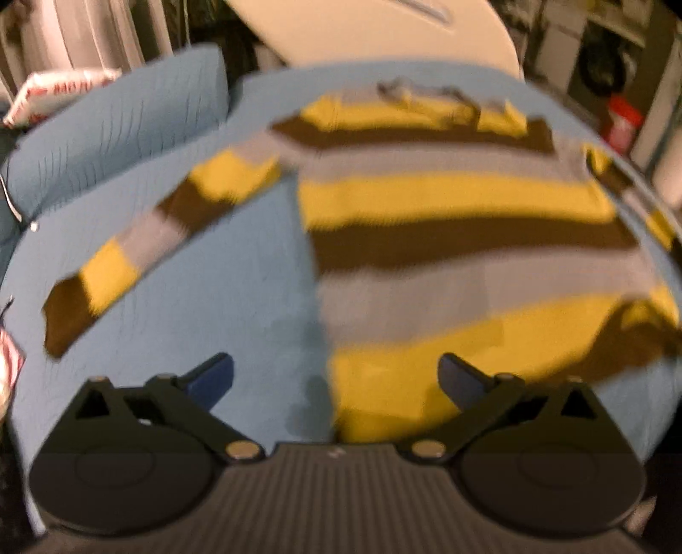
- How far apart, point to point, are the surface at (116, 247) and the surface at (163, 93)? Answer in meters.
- 0.324 m.
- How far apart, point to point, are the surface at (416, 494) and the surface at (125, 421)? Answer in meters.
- 0.069 m.
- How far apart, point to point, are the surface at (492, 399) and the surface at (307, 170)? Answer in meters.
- 0.367 m.
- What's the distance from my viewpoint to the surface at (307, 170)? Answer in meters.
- 0.387 m.
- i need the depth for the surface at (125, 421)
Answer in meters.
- 0.063 m.
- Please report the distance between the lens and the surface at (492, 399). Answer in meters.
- 0.081 m.
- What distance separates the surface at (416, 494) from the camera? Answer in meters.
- 0.048 m.
